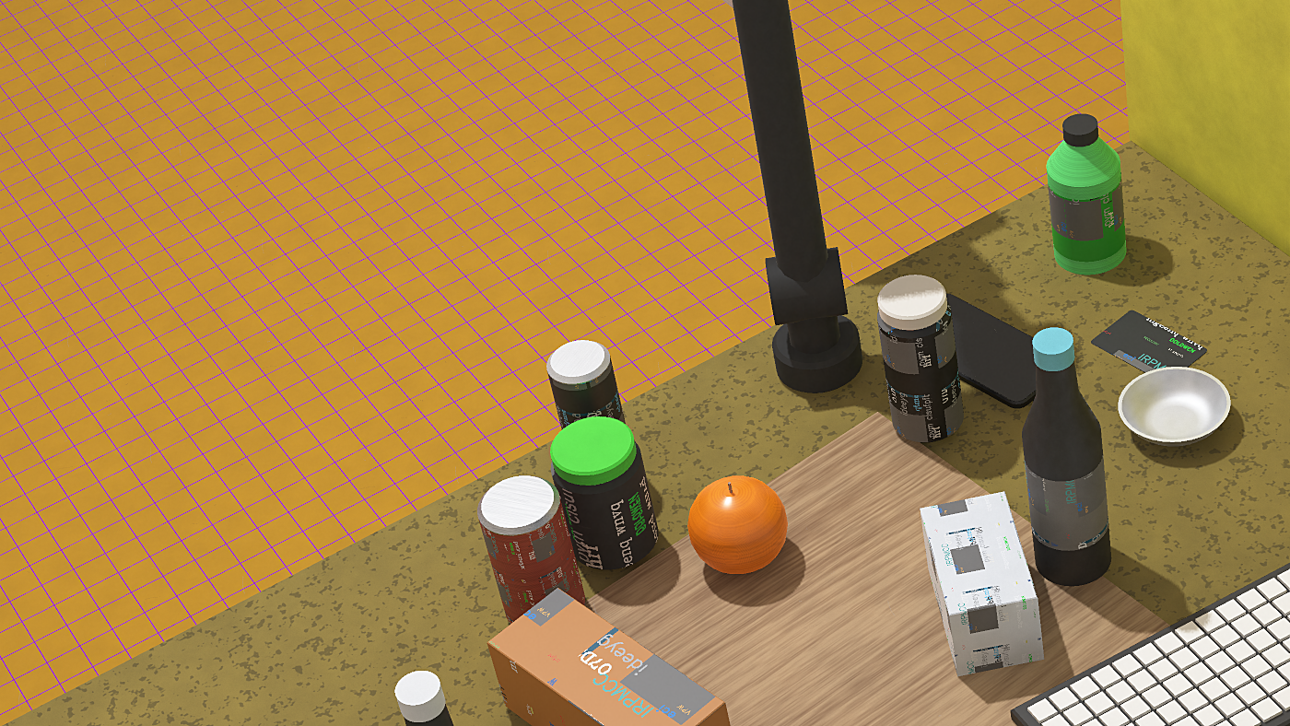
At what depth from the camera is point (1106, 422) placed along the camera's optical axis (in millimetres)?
2389

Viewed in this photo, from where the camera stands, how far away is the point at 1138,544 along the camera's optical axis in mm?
2279

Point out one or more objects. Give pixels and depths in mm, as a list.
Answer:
- jar (603, 493): 2288 mm
- bottle (1064, 470): 2172 mm

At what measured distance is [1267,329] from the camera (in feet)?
8.010

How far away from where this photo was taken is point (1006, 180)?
4.109 metres

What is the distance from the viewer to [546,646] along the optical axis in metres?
2.195

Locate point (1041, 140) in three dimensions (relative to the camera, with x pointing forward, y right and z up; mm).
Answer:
(4164, 575, 322)

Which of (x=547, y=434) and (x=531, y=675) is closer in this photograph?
(x=531, y=675)

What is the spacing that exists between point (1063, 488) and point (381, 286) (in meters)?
2.107

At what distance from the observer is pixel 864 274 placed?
4.004m

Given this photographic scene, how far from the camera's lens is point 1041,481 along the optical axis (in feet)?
7.182

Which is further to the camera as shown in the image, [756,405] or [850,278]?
[850,278]

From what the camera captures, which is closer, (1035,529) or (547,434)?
(1035,529)

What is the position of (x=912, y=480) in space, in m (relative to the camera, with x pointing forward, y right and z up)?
(2.372, 0.221, -0.097)

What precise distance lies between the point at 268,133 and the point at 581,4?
1.800 ft

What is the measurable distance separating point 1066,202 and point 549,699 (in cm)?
66.4

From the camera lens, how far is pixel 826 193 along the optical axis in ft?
13.630

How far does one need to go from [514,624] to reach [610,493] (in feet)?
0.464
